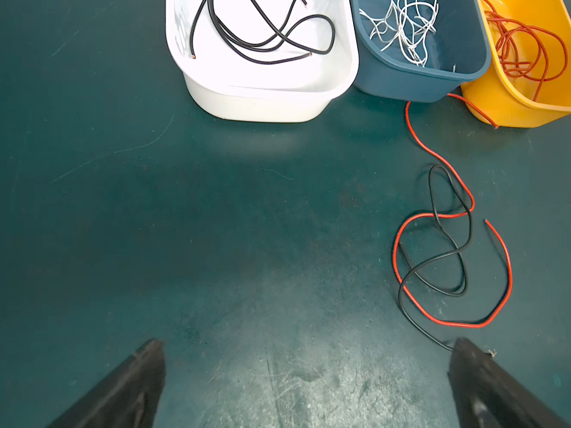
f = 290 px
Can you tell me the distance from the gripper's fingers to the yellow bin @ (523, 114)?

0.393 metres

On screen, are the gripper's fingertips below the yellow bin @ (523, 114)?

yes

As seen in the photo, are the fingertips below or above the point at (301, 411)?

above

